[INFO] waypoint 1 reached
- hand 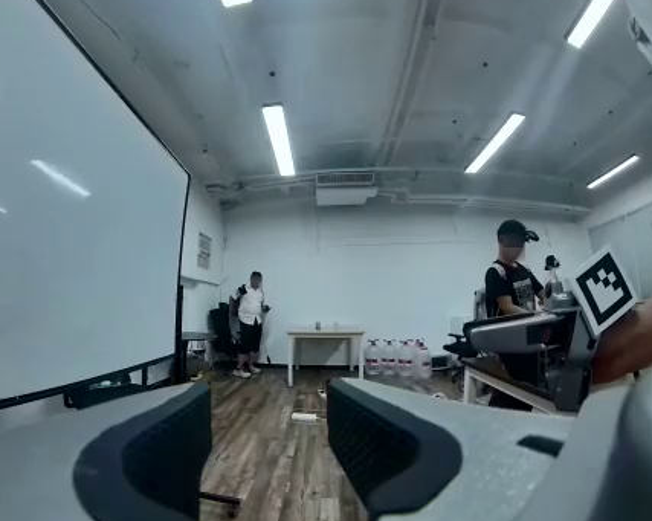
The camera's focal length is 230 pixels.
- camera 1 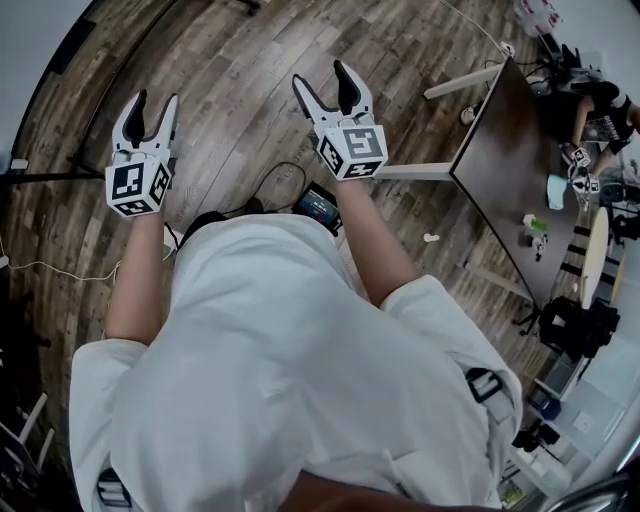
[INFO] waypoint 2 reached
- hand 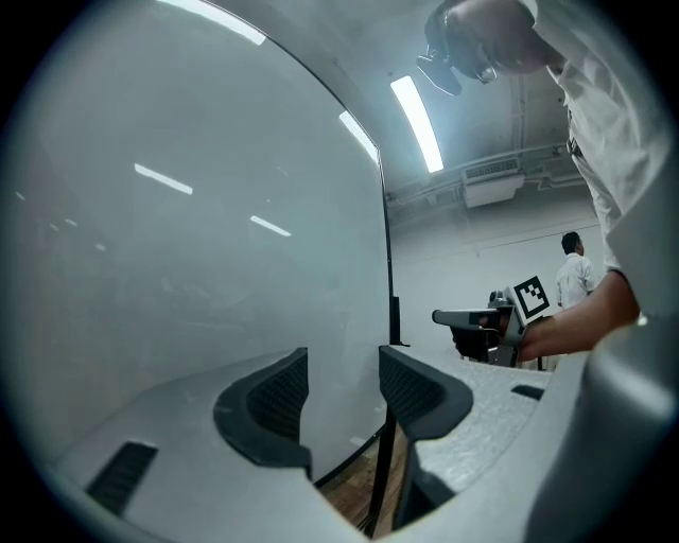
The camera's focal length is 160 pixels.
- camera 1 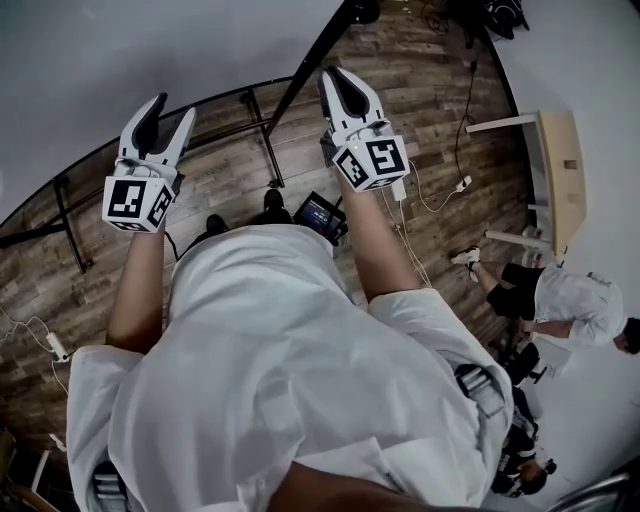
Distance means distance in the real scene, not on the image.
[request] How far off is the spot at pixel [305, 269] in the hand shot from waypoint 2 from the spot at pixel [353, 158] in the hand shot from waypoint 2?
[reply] 0.35 m
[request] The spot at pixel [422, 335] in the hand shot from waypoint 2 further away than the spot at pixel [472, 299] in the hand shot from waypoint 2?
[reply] yes
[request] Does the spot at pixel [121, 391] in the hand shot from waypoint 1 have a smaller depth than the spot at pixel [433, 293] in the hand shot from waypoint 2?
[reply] yes
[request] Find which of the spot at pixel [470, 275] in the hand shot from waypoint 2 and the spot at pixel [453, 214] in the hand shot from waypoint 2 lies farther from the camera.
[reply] the spot at pixel [453, 214] in the hand shot from waypoint 2
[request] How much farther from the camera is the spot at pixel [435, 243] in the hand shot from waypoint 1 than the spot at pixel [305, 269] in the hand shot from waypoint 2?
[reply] 4.26 m
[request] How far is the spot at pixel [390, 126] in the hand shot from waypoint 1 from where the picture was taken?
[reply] 3.14 m
